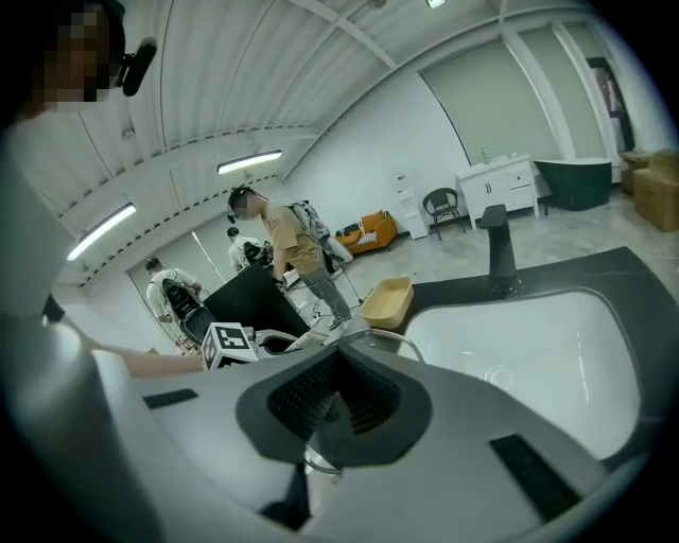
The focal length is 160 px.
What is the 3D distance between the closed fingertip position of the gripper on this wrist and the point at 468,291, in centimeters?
39.6

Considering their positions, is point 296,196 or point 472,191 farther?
point 296,196

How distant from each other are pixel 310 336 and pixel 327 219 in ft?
13.021

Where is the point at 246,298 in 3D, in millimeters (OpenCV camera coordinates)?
(-482, 157, 753)

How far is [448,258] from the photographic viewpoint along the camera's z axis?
1.748 meters

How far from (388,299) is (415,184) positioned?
108.98 inches

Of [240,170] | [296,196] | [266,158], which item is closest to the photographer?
[266,158]

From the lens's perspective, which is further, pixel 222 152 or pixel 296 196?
pixel 296 196

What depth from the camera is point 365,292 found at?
7.045 feet

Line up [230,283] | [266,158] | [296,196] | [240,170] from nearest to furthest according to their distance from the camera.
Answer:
[230,283] < [266,158] < [240,170] < [296,196]

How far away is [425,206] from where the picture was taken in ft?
7.640

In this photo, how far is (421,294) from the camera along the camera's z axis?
1.381ft

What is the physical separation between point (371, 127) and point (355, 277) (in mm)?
2695

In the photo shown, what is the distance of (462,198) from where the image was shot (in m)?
2.059

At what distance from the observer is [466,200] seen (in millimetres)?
1776

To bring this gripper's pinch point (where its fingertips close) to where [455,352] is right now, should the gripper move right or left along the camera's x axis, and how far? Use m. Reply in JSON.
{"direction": "right", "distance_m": 0.260}

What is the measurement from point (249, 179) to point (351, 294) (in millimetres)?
3788

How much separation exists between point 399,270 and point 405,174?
1.647 meters

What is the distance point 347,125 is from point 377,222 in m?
2.009

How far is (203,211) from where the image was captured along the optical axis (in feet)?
9.732

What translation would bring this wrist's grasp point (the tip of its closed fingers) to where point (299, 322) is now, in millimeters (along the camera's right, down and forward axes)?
(-240, 285, 835)

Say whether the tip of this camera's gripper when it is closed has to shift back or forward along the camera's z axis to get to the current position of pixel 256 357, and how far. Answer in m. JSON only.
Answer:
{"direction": "forward", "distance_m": 0.112}

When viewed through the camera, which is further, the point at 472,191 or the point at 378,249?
the point at 378,249

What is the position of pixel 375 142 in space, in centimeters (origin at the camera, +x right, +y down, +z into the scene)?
(63.5, -226.4, 240.8)

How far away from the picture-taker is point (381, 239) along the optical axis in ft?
9.308

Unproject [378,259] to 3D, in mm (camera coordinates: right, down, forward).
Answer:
(694, -162, 2828)

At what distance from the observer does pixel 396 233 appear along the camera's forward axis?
3.102 meters
